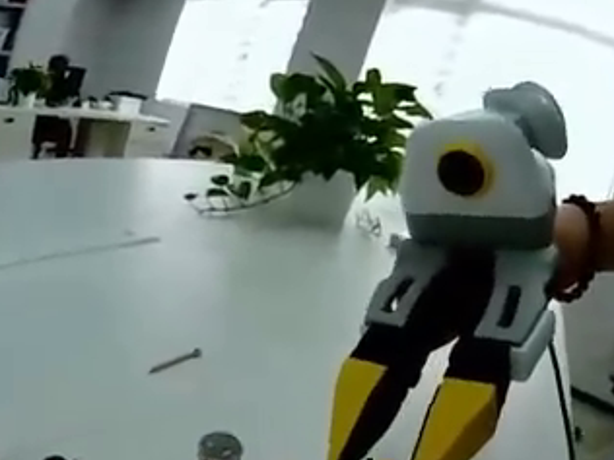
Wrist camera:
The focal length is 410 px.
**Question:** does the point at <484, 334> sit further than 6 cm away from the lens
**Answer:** Yep

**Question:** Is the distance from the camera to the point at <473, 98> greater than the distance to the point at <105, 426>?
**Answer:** Yep

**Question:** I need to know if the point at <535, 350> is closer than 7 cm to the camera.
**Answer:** Nope

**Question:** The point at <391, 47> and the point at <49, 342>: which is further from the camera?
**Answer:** The point at <391, 47>

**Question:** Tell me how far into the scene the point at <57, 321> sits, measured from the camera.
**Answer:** 31.3 cm

